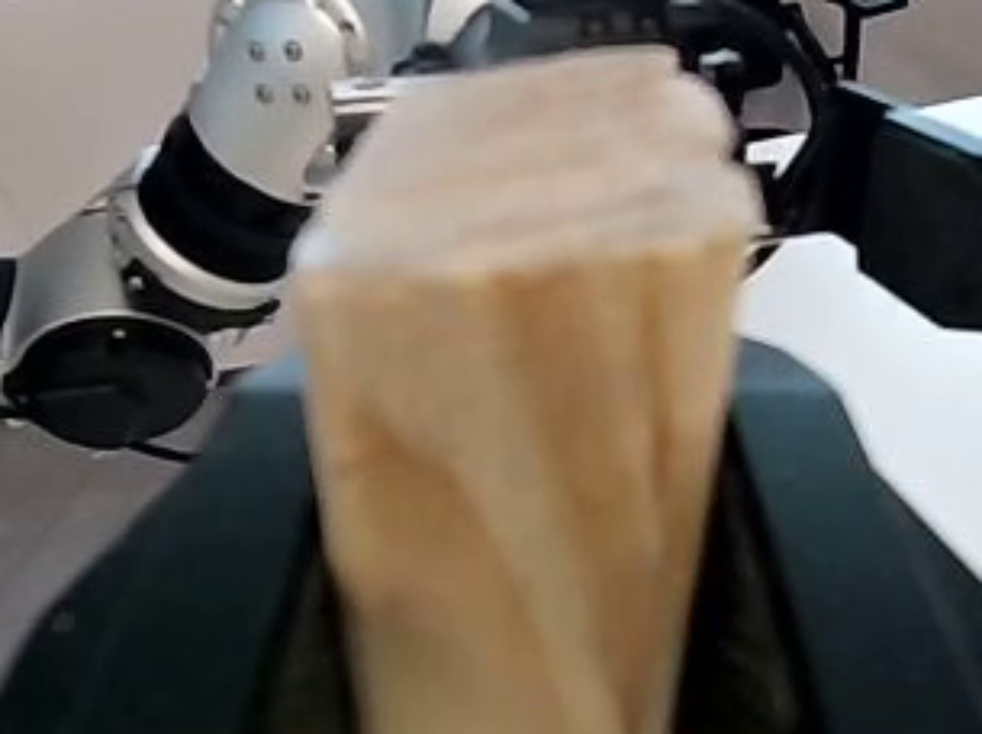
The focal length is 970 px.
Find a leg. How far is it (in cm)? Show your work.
Pixel: (516, 468)
Endpoints: (321, 511), (695, 573)
Apparent span = √((695 − 321)² + (573 − 511)²) = 379 px
Physical span ≈ 2.5 cm
Distance = focal length × physical span / apparent span = 970 × 2.5 / 379 = 6.4 cm
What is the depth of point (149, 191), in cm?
30.9
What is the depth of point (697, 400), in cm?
6.0
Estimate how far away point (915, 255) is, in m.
0.166
